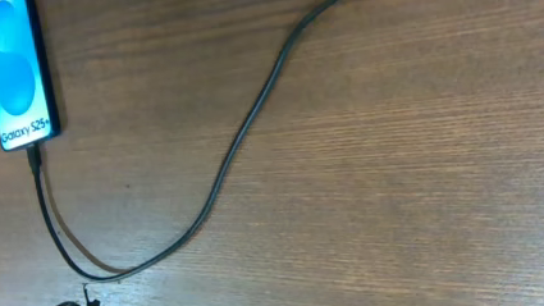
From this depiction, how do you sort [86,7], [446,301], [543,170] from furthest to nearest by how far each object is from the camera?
1. [86,7]
2. [446,301]
3. [543,170]

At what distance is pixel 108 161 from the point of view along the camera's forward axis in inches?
13.89

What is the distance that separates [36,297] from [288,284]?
0.875 feet

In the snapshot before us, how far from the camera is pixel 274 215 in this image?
28.9 centimetres

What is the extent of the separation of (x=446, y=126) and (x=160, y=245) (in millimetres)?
230

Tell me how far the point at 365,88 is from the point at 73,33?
0.842ft

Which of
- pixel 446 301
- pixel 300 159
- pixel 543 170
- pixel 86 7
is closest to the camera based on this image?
pixel 543 170

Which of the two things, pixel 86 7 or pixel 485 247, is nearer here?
pixel 485 247

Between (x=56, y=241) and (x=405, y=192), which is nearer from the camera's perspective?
(x=405, y=192)

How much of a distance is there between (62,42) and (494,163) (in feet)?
1.155

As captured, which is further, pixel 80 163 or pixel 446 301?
pixel 80 163

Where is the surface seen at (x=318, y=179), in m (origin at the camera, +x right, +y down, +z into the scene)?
(0.031, 0.018, 0.274)

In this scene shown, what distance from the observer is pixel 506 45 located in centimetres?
22.6

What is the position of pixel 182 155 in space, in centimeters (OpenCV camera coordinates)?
(-6.8, 0.2, 32.0)

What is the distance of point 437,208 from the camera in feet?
0.797

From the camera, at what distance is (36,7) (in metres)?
0.382

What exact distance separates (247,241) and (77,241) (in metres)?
0.173

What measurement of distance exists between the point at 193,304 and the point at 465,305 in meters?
0.196

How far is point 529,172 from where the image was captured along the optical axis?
222mm

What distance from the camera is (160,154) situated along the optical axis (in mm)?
329

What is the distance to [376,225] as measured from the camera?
259mm

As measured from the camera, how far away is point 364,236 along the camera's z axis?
26.2 centimetres

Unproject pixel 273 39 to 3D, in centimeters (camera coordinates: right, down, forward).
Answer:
(0.1, -7.7, 28.5)
